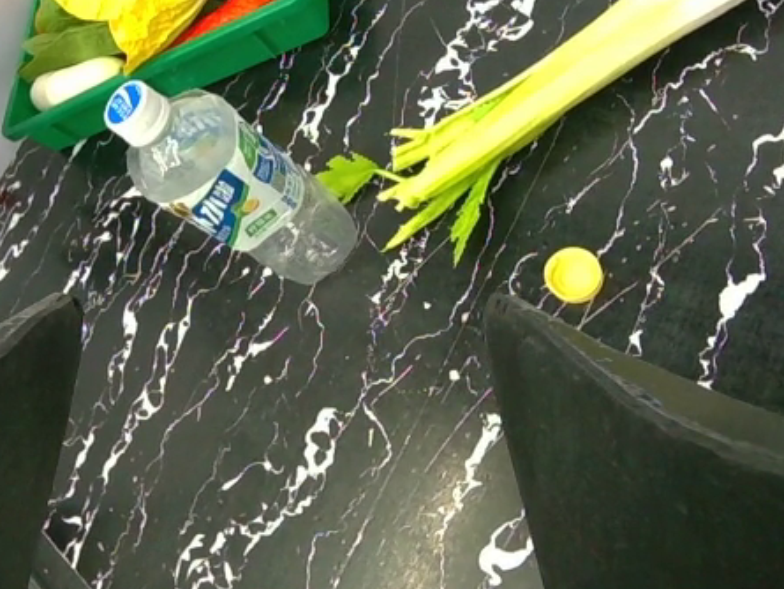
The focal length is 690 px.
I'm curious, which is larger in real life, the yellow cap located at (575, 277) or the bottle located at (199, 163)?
The bottle
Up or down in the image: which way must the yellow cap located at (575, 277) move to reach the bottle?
Up
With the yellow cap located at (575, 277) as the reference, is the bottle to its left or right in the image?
Left
